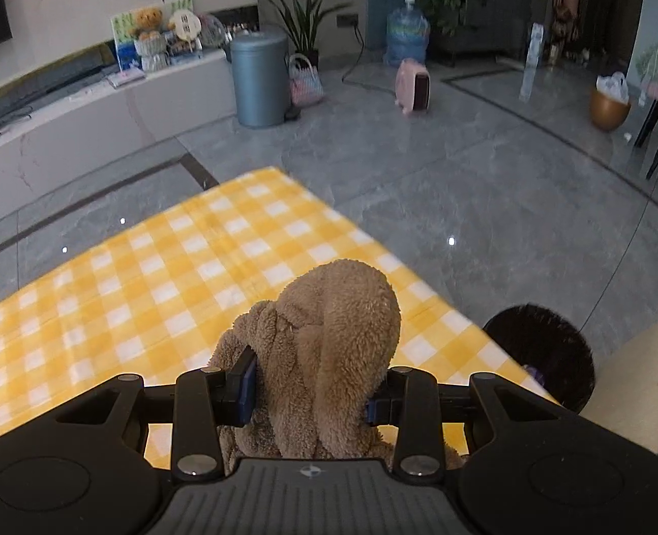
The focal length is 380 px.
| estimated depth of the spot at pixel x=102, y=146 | 1.29 m. |
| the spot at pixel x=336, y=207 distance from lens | 1.16 m. |
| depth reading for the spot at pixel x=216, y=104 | 1.51 m. |
